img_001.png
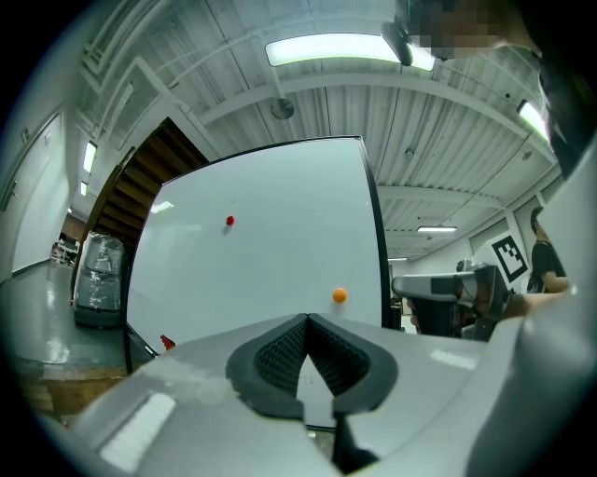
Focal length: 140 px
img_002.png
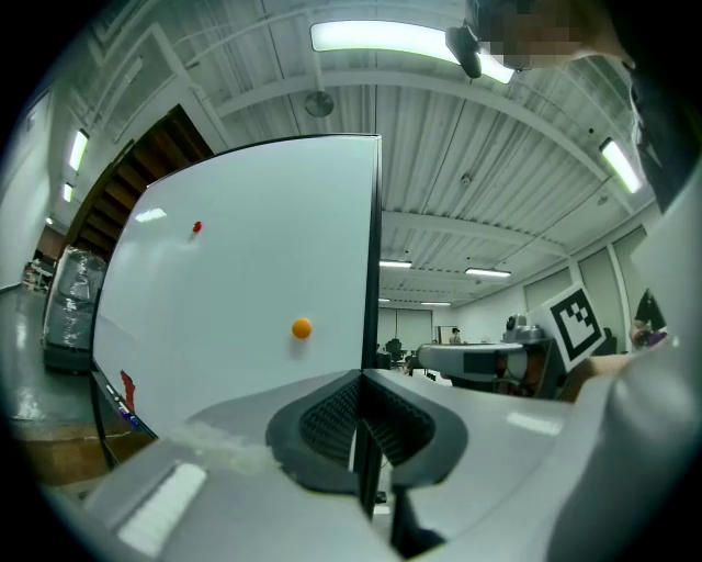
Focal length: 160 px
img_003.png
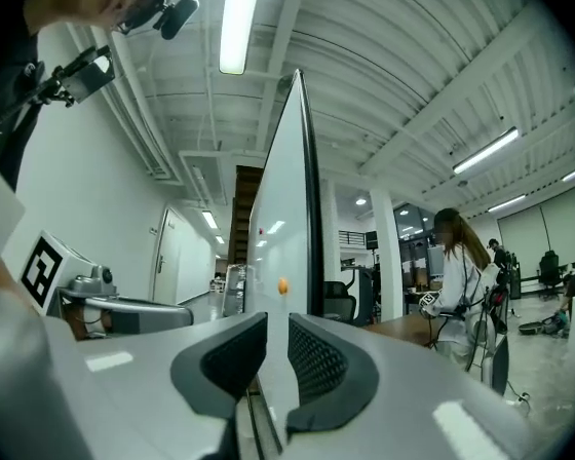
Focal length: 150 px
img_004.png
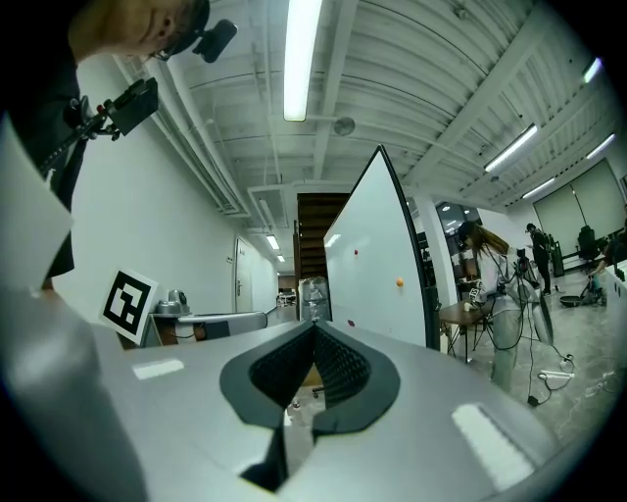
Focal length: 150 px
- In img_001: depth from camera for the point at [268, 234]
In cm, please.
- 38.2 cm
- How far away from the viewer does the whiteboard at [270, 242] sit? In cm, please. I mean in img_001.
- 37.2 cm
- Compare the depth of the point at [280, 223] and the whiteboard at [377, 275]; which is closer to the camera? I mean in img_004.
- the whiteboard at [377, 275]
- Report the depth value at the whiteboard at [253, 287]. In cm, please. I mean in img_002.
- 24.3 cm
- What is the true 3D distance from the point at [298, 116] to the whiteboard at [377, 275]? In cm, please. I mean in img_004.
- 134.2 cm
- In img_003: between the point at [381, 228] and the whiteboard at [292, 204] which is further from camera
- the point at [381, 228]
